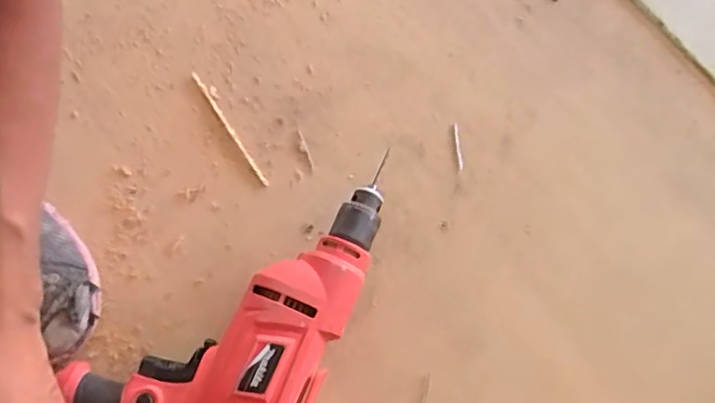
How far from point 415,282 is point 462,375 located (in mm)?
79

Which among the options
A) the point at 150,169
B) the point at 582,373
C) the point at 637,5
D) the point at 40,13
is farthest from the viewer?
the point at 637,5

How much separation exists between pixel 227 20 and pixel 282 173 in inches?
6.40

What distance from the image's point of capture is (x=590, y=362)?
1.476ft

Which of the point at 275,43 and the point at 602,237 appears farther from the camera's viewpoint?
the point at 275,43

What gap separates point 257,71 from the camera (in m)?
0.53

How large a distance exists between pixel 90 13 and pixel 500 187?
0.40m

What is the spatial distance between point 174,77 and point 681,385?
19.22 inches

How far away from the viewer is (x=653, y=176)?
49.5 cm

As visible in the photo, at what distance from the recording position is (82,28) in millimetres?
532

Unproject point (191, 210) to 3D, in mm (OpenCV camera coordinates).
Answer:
(-139, 7, 483)

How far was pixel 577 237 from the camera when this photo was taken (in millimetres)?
483

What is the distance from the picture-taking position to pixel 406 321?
0.46m

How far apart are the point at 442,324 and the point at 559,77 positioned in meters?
0.24

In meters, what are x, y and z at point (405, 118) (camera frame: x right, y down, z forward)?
(0.042, -0.073, 0.520)

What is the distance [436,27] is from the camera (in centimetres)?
55.5

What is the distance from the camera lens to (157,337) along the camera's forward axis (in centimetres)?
44.5

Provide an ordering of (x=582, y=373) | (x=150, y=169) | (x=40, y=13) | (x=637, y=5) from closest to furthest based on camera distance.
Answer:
(x=40, y=13) < (x=582, y=373) < (x=150, y=169) < (x=637, y=5)

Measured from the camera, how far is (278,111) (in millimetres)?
514

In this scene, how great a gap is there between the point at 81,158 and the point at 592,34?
462mm

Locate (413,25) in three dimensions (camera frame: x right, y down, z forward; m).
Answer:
(0.052, -0.164, 0.557)

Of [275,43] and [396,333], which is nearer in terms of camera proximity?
[396,333]

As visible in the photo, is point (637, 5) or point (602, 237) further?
point (637, 5)
